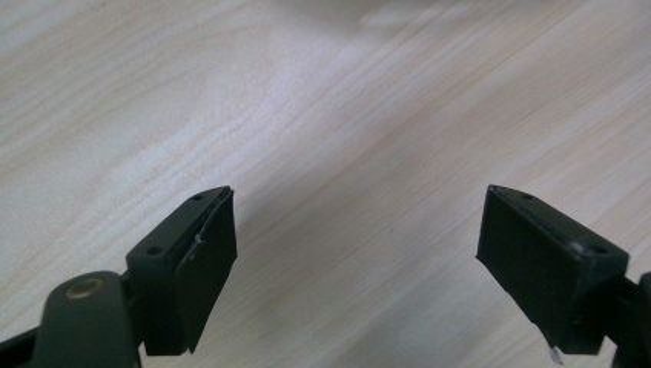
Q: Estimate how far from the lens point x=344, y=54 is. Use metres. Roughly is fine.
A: 0.13m.
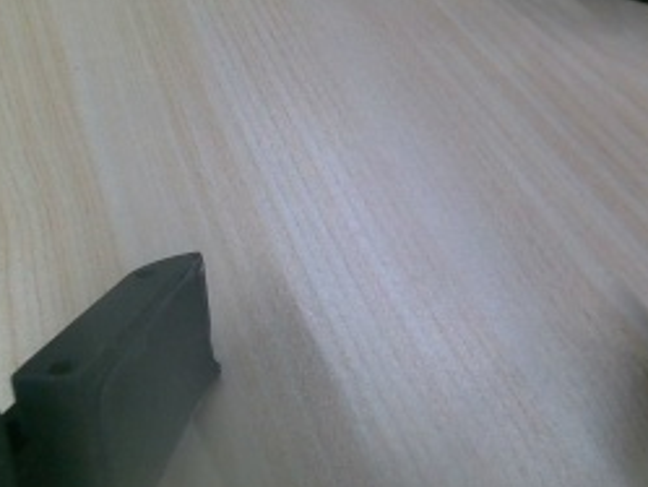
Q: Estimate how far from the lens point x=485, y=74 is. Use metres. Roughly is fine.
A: 0.18m.
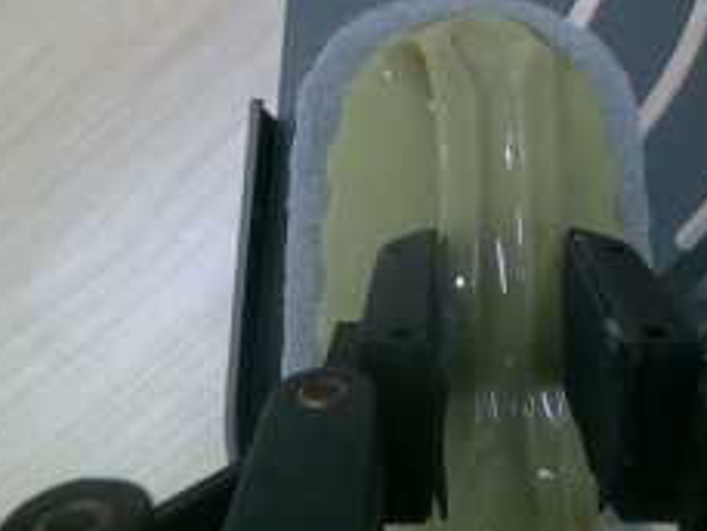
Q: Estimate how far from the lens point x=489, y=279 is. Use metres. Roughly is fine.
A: 0.10m.
